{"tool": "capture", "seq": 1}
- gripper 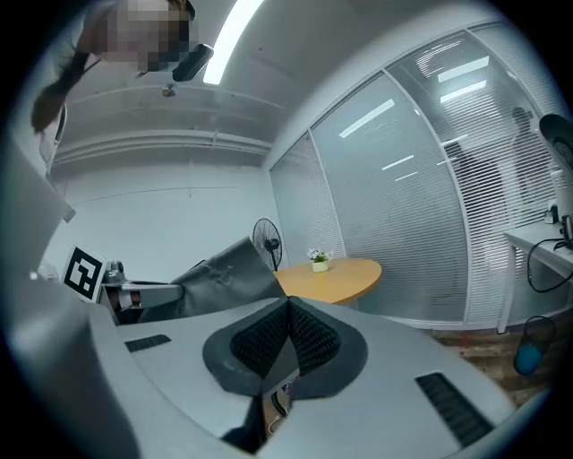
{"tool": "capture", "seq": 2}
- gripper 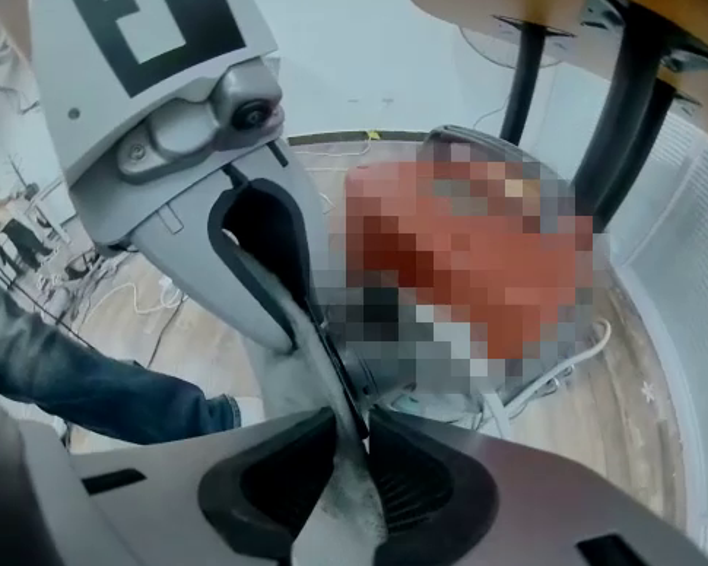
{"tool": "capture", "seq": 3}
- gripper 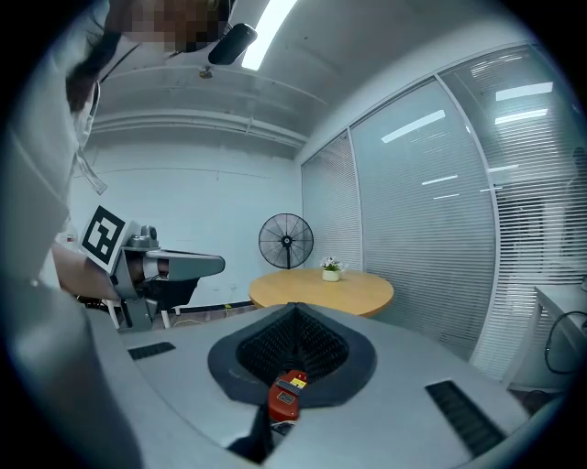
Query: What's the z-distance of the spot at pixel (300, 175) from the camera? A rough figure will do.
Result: It's about 2.3m away.
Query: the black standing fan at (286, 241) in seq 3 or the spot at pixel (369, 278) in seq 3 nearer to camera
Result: The spot at pixel (369, 278) in seq 3.
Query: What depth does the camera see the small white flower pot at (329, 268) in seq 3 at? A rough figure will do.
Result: That's 1.0m.
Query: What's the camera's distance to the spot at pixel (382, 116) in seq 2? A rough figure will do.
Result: About 1.5m.
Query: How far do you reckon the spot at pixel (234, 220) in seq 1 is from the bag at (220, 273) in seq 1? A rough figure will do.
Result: They're about 2.0m apart.
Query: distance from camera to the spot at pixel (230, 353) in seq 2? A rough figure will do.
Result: It's roughly 0.5m from the lens.
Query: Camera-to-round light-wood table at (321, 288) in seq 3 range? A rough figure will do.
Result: Around 0.8m.
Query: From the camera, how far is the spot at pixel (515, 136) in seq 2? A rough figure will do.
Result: The spot at pixel (515, 136) in seq 2 sits about 0.6m away.
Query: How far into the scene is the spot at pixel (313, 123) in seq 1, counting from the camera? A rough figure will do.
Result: Its depth is about 1.4m.
